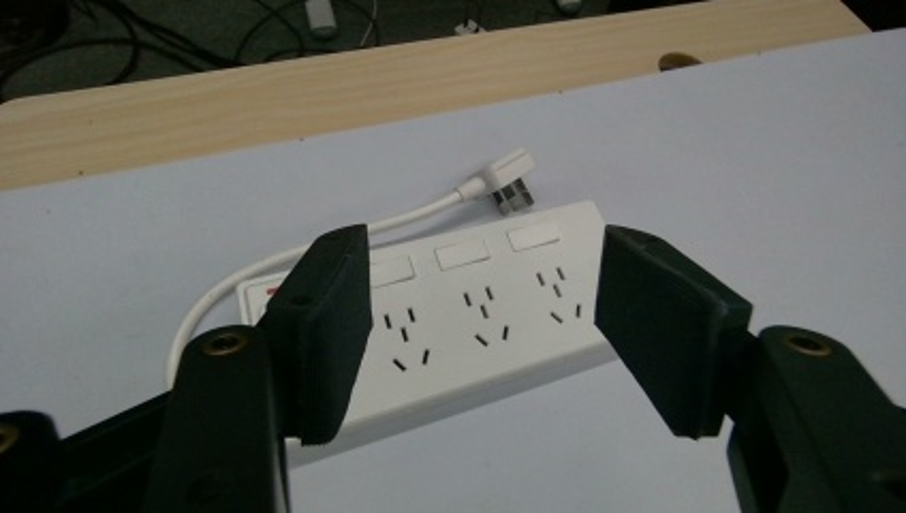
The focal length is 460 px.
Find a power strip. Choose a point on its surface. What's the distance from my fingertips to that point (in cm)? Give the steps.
Where the fingertips would meet: pixel (495, 283), depth ≈ 11.2 cm
Power strip: pixel (486, 289), depth ≈ 25.3 cm
Forward = object depth - fingertip depth = 25.3 - 11.2 = 14.1 cm
Right of the fingertips ≈ 0.9 cm
Down from the fingertips ≈ 1.2 cm
Total distance = √(forward² + right² + down²) = √(14.1² + 0.9² + 1.2²) = 14.2 cm
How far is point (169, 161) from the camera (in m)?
0.315
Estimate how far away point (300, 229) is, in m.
0.283
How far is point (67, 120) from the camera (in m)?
0.318
